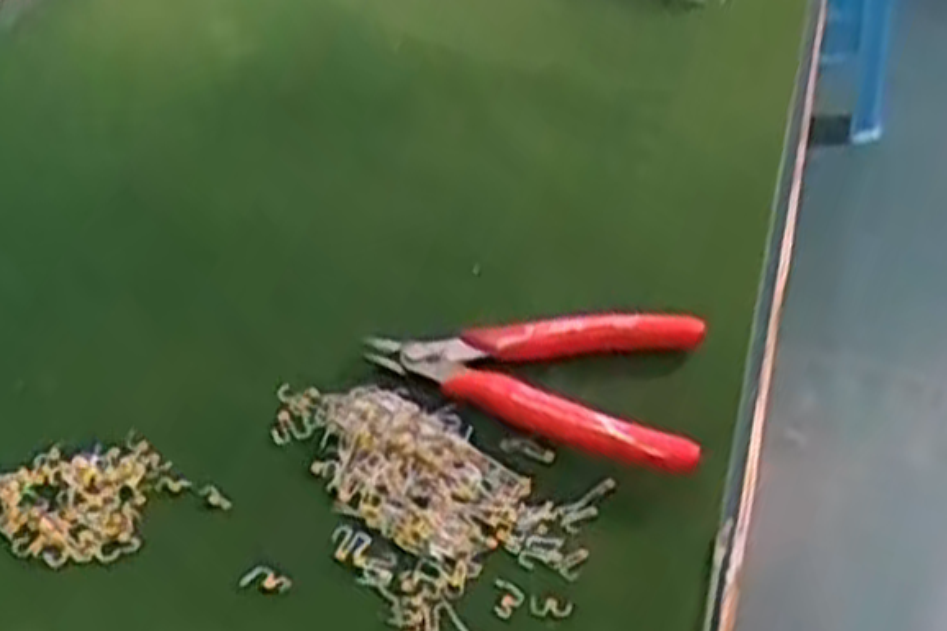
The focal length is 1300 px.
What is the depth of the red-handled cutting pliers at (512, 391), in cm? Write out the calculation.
Edges: (366, 338), (695, 349)
Actual size parallel to the image plane ~ 11.9 cm
Size in the image = sqrt((695 - 366)**2 + (349 - 338)**2) = 329 px
Depth = focal length * actual size / size in the image = 1300 * 11.9 / 329 = 47.0 cm
